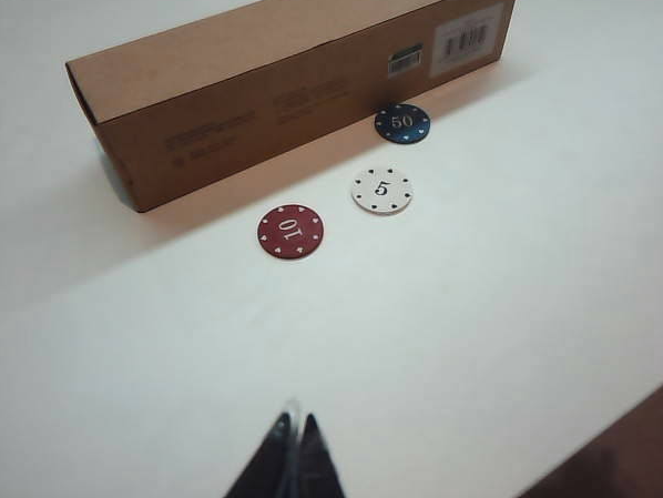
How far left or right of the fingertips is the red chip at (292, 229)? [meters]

0.023 meters to the left, approximately.

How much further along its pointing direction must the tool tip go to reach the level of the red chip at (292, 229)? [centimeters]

19.1 centimeters or so.

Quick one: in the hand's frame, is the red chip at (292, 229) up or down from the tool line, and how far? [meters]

It's 0.059 meters down in the gripper's frame.

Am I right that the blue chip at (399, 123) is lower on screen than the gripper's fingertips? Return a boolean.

False.

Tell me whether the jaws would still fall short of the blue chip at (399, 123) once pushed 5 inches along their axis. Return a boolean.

true

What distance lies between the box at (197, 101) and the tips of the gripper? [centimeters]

Around 21.7 centimeters to the box at (197, 101).

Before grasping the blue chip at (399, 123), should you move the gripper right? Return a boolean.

true

